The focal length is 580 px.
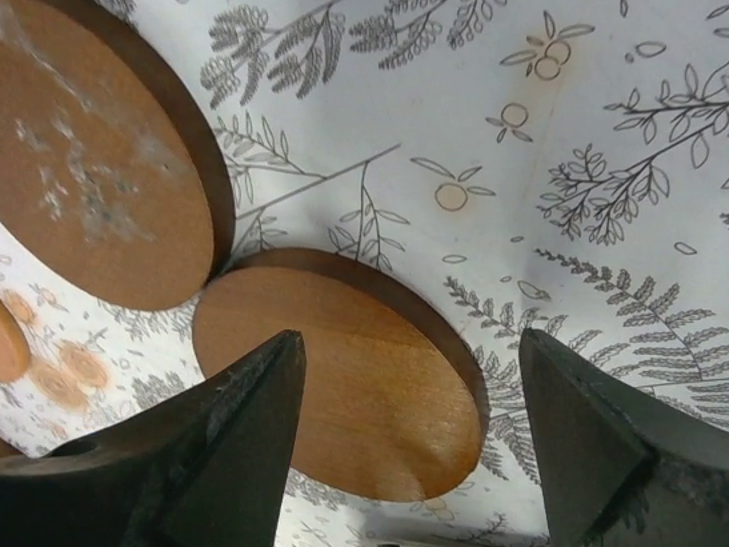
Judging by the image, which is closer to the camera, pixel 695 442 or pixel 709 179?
pixel 695 442

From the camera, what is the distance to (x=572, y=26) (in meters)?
0.112

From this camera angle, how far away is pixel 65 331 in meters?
0.279

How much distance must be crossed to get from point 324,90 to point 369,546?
0.202m

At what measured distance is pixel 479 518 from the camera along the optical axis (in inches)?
8.81

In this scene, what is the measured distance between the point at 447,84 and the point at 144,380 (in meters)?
0.209

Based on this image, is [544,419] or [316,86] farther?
[316,86]

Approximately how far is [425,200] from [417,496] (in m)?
0.121

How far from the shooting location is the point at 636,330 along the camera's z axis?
0.474ft

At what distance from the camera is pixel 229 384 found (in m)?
0.106

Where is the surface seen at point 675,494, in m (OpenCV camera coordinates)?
(0.033, 0.023, 0.058)

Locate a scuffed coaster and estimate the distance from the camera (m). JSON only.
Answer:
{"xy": [72, 144], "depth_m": 0.182}

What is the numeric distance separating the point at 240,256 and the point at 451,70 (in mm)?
99

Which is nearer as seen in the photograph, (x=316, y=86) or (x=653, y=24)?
(x=653, y=24)

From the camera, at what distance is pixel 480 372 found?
0.176 m

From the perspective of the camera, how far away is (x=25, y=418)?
0.366m

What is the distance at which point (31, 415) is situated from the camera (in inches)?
14.21

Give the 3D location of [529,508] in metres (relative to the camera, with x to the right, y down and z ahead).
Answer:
(0.061, 0.086, 0.206)
